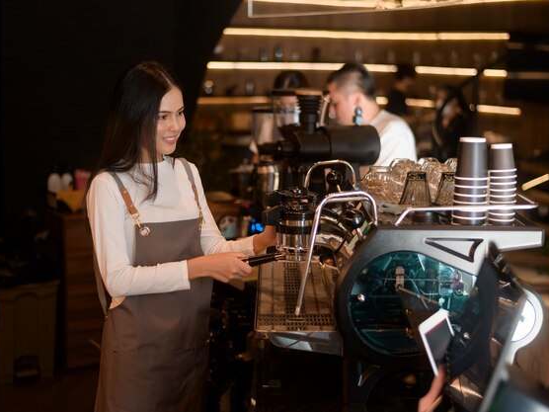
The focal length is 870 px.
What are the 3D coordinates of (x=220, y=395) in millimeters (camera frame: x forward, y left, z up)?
(3459, 213, -751)

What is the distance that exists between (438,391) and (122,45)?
5035mm

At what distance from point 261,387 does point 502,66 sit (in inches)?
294

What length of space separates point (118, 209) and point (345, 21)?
7.82 metres

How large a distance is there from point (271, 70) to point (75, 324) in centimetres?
500

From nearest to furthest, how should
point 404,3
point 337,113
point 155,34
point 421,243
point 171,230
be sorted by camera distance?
point 421,243
point 171,230
point 404,3
point 337,113
point 155,34

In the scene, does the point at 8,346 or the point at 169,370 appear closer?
the point at 169,370

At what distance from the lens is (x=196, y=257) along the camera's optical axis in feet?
9.20

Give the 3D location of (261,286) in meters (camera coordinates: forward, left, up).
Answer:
(2.74, 0.04, -0.25)

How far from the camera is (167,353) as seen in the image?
276 cm

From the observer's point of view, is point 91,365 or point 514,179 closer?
point 514,179

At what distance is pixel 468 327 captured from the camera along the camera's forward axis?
1.92 meters

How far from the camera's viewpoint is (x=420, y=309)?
6.96ft

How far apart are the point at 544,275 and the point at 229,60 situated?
4672mm

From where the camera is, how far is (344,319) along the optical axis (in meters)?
2.11

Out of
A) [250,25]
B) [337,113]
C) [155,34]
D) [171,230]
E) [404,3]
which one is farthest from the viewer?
[250,25]

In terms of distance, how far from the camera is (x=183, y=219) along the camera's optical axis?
111 inches

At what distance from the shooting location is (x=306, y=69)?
32.8 feet

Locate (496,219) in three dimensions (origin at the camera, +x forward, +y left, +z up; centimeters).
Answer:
(220, -56, -3)

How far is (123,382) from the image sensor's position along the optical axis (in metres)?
2.74

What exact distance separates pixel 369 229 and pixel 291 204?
1.21 ft

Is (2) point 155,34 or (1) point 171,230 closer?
(1) point 171,230

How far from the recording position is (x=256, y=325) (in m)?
2.30
